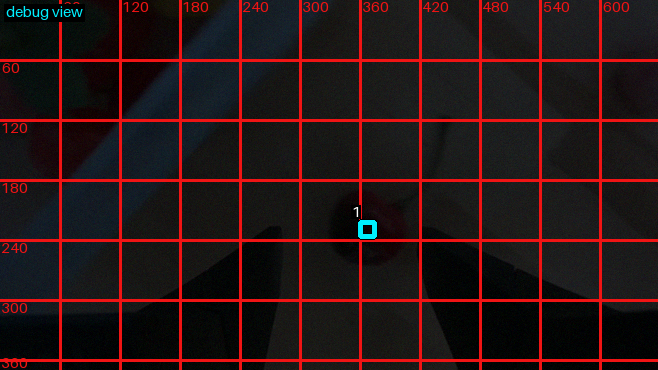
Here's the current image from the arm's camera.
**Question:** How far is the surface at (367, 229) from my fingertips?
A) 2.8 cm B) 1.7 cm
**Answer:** B

